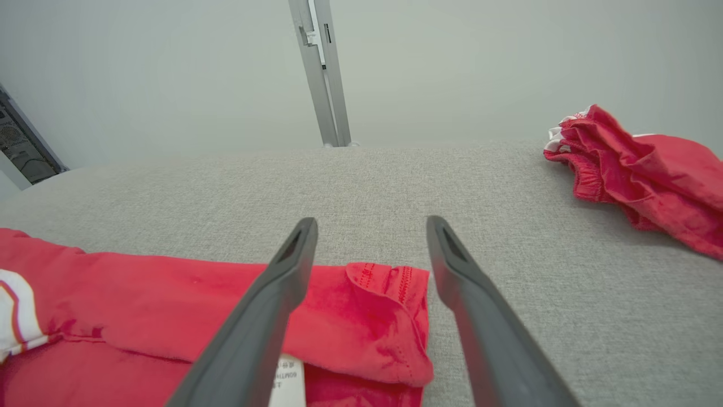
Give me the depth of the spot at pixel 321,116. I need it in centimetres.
68.5 centimetres

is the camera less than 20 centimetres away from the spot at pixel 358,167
No

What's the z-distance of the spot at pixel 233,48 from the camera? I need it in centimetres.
61.7 centimetres

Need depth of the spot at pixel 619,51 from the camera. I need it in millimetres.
503 millimetres

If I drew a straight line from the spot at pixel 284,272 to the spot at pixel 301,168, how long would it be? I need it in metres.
0.291 metres

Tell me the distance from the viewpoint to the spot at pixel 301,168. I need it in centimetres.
35.7 centimetres

